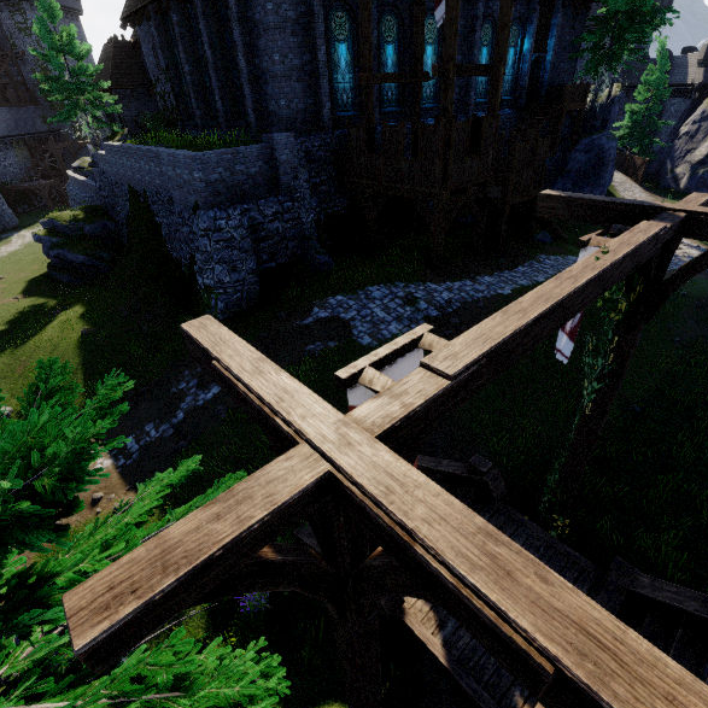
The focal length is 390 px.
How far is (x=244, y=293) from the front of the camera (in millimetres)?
15583

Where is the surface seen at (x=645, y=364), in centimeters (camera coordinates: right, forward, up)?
(1093, 1440, -42)

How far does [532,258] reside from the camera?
18.9 meters

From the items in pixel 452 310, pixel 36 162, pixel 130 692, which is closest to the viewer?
pixel 130 692

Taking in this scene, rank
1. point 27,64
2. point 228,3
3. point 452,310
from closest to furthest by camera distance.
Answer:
point 452,310
point 228,3
point 27,64

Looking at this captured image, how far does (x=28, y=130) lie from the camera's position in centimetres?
4640

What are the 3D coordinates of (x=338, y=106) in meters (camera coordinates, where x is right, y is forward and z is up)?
(-0.73, 18.10, 11.46)

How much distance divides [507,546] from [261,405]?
4.73ft

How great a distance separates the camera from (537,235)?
22.0 meters

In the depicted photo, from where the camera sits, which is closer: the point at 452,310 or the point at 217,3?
the point at 452,310

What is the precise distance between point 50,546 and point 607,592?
12.3 m

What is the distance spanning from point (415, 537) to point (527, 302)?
7.26ft

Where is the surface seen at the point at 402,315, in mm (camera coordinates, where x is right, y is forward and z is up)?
(1670, 13381, 1320)

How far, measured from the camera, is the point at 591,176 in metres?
28.8

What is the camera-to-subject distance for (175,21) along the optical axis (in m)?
19.2

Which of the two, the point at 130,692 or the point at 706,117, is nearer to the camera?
the point at 130,692

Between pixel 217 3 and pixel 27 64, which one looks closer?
pixel 217 3

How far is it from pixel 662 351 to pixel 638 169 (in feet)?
102

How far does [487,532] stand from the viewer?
147 cm

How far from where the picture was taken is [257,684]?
2.97 meters

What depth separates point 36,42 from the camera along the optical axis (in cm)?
4646

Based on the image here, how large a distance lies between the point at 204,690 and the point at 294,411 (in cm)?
246

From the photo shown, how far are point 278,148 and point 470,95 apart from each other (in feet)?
46.2
